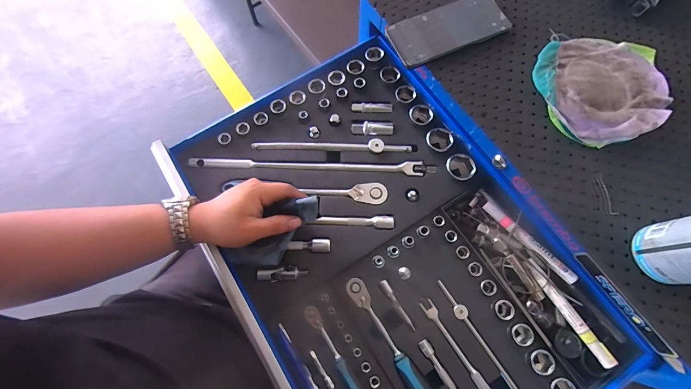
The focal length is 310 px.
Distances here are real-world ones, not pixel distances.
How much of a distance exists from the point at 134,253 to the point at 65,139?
1692mm

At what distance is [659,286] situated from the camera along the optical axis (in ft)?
1.124

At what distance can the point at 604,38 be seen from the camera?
431 millimetres

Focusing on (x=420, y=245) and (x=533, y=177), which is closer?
(x=533, y=177)

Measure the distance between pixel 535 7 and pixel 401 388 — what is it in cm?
55.3

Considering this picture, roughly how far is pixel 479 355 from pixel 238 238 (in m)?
0.336

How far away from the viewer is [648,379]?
0.367 metres

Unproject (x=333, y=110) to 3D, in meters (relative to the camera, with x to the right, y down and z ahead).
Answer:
(-0.019, -0.135, 0.503)

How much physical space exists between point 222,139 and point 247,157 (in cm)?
4.7

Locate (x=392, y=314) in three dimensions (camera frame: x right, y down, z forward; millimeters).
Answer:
(62, 160, 418)

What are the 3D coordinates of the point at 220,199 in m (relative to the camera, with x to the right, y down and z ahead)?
(-0.151, 0.006, 0.380)

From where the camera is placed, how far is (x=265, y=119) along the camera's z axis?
19.72 inches

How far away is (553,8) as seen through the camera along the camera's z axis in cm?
45.2

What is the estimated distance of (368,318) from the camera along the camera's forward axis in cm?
41.5

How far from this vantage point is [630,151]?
15.11 inches

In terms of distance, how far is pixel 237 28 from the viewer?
1798mm

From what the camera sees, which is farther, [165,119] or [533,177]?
[165,119]

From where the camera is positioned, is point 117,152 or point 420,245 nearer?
point 420,245

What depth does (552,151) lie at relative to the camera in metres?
0.388

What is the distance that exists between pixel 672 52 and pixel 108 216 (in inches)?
29.55

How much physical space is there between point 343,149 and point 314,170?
0.056 m
